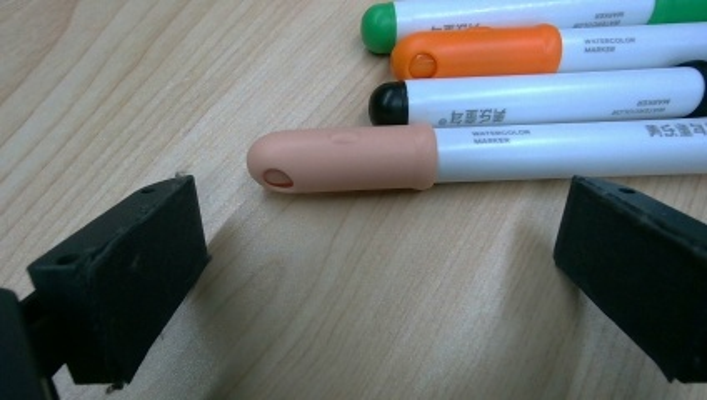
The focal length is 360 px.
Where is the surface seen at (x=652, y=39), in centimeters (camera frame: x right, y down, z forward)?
(8.8, -4.7, 10.4)

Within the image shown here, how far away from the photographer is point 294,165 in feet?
0.29

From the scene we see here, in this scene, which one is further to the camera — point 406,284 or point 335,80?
point 335,80

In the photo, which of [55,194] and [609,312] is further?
[55,194]

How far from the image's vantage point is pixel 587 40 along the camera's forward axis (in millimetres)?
103

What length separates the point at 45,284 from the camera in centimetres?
4.7

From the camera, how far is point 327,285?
92 millimetres

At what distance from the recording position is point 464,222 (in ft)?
0.32

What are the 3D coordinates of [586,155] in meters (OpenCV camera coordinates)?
(0.059, -0.011, 0.091)

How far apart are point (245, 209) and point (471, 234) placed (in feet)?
0.20

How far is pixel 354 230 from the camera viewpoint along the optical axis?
97 mm

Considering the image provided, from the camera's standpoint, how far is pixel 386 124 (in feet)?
0.32

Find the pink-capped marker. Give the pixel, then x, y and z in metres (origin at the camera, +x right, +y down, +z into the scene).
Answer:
(466, 155), at (0.028, -0.011, 0.089)

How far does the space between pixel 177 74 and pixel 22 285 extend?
73 millimetres

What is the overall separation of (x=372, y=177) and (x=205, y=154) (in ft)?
0.17

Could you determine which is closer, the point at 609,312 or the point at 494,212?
the point at 609,312

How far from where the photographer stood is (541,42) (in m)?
0.10

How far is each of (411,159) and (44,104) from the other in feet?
0.38
